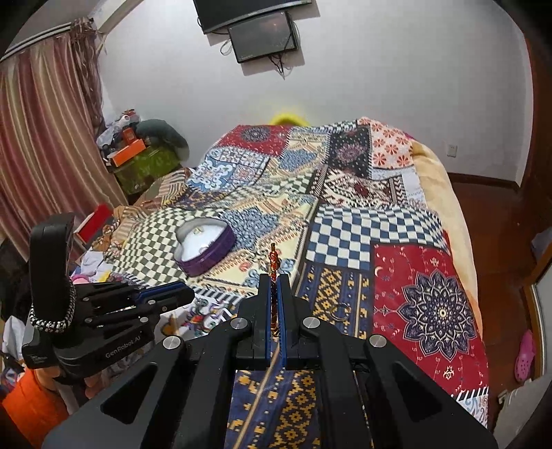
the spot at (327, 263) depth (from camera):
26.0 cm
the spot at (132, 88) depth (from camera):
135.3 cm
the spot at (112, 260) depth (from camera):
69.5 cm
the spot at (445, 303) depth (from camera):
17.7 cm
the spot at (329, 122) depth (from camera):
126.4 cm
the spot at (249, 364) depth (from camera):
6.5 cm
